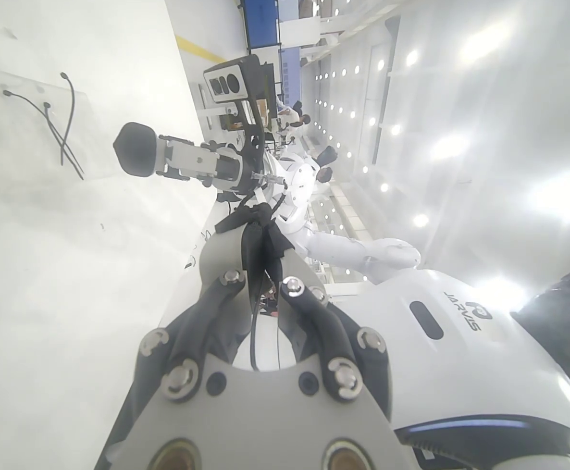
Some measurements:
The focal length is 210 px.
[request] Given the surface at (464, 176) and the surface at (422, 439), return the one closer to the camera.
[reply] The surface at (422, 439), by the look of it.
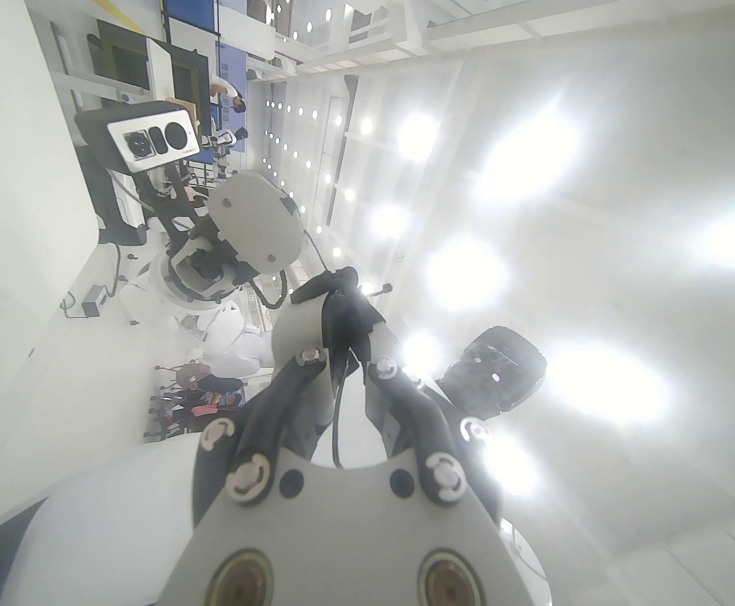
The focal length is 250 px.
[request] Given the surface at (79, 302) and the surface at (287, 430), return the one closer to the camera.
[reply] The surface at (287, 430), by the look of it.
